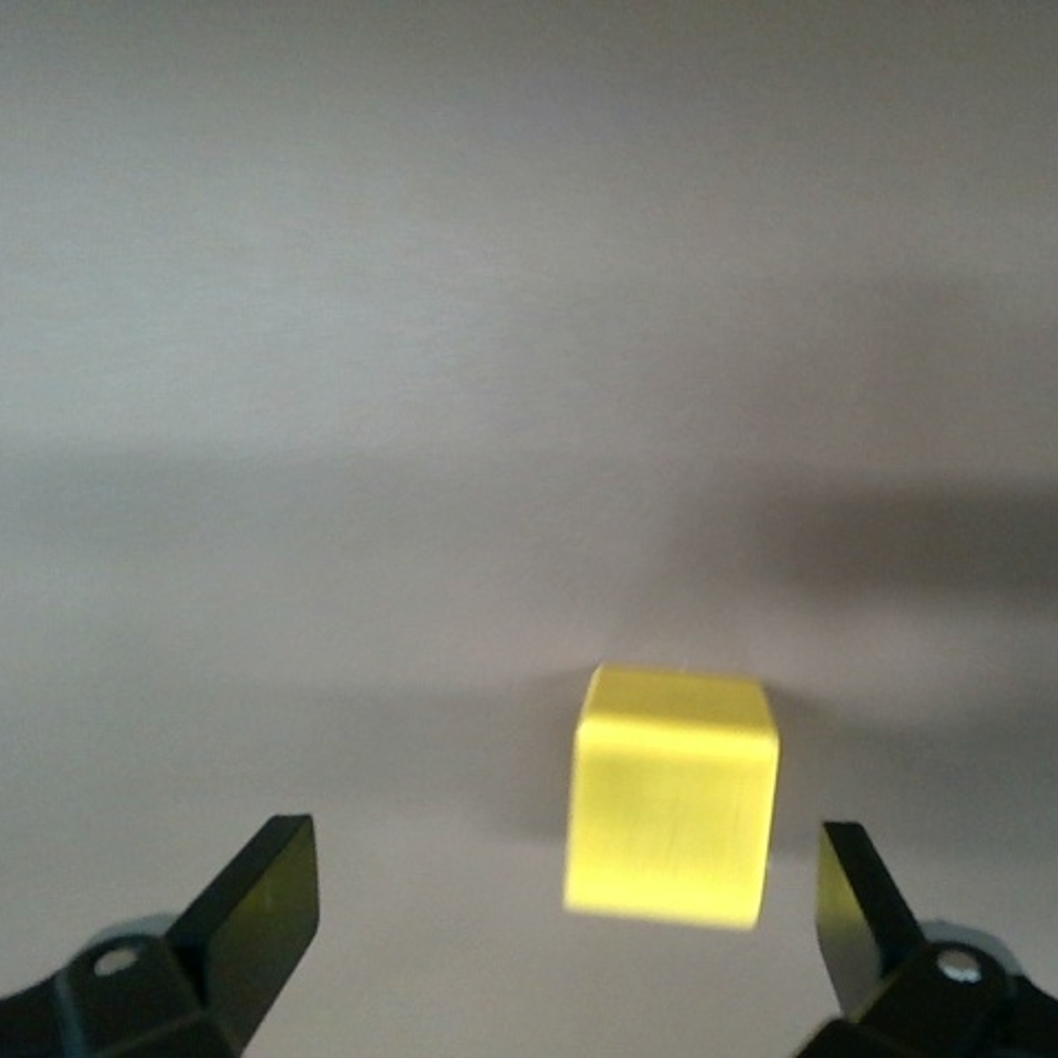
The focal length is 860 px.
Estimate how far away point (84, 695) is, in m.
0.27
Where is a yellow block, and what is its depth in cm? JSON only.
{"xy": [677, 750], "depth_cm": 20.7}
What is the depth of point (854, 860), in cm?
13.1
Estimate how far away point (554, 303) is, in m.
0.25
